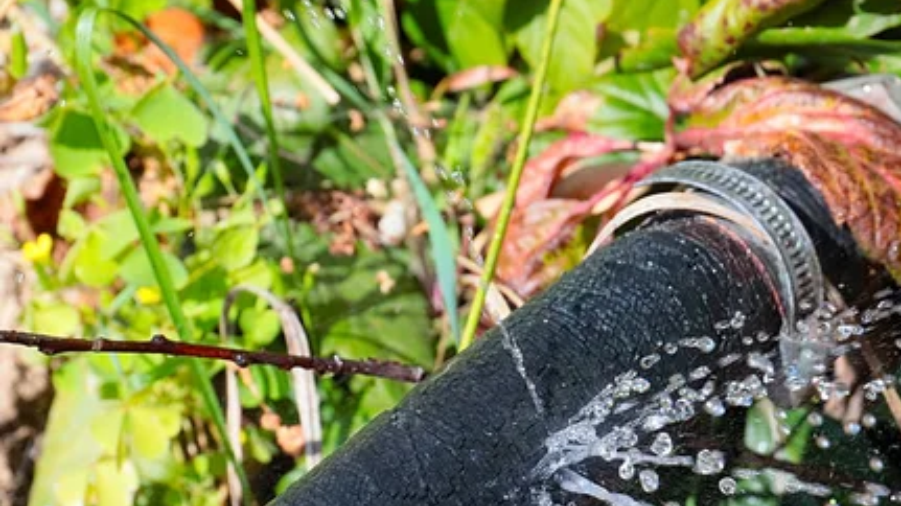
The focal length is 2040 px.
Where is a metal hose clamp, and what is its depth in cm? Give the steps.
Position in the image: (764, 228)
Edges: (674, 166), (826, 354)
Apparent size = sqrt((826 - 674)**2 + (354 - 166)**2) = 242 px
Actual size ~ 4.6 cm
Depth = focal length * actual size / apparent size = 2040 * 4.6 / 242 = 38.8 cm
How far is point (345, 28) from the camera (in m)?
0.522
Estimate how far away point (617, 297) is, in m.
0.362
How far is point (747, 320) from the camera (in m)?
0.376
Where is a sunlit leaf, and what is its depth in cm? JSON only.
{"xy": [853, 180], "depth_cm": 39.2}
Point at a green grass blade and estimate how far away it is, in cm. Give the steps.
Position in the image: (145, 228)
Edges: (78, 24), (249, 504)
Apparent size = sqrt((249 - 78)**2 + (504 - 24)**2) = 510 px
Actual size ~ 9.9 cm
Depth = focal length * actual size / apparent size = 2040 * 9.9 / 510 = 39.6 cm
